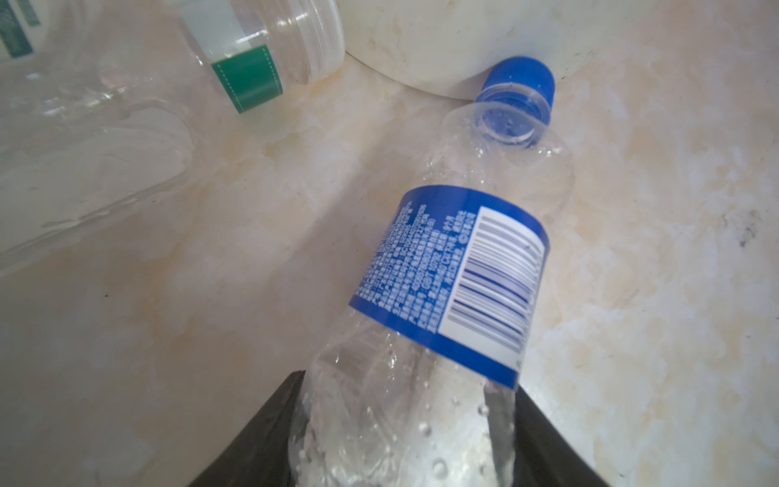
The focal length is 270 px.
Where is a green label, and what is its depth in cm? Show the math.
Position in the image: (248, 55)
Opposite edges: (225, 89), (274, 66)
Size in the image = sqrt((274 - 225)^2 + (89 - 66)^2) = 54 px
Physical size: about 1.8 cm
Distance = focal length * physical size / size in the image = 270 * 1.8 / 54 = 9.0 cm
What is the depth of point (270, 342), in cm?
11.2
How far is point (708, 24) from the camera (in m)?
0.183
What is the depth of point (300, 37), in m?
0.096
